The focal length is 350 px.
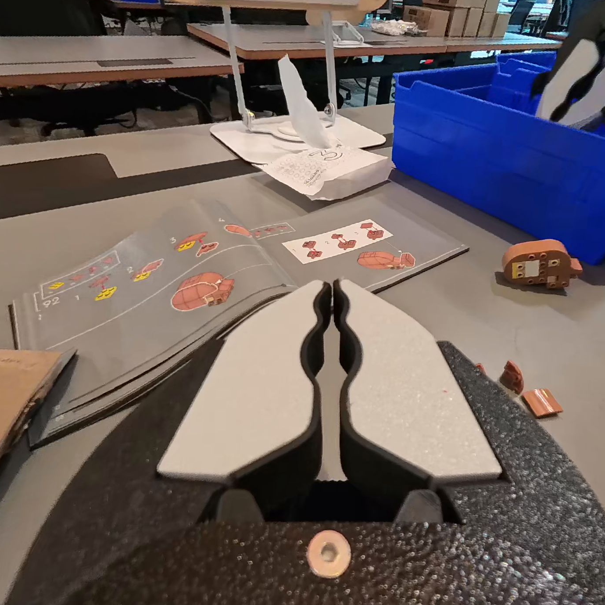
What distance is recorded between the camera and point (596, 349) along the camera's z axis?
9.15 inches

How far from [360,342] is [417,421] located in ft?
0.092

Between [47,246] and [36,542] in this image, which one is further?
[47,246]

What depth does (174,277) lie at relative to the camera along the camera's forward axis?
0.243m

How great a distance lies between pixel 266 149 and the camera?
1.581 feet

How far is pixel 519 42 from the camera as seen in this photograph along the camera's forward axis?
7.549 ft

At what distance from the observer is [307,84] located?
2.014 m

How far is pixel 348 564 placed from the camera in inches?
1.86

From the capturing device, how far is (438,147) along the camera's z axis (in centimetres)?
38.5

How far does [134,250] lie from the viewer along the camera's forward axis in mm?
272

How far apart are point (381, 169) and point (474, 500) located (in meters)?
0.401

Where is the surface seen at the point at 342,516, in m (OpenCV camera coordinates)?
(0.019, 0.099, 0.159)

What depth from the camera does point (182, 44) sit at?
1.792 m

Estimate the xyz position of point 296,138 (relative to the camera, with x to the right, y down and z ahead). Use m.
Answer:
(-0.006, -0.227, 0.501)

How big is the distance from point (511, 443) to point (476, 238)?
316 mm

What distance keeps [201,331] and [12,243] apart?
21.9cm

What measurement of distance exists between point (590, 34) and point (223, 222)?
0.371 meters

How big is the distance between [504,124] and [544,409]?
0.855ft

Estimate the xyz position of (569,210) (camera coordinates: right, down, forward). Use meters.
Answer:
(0.240, -0.083, 0.299)

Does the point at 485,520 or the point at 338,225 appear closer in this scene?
the point at 485,520

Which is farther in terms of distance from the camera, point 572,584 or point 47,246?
point 47,246
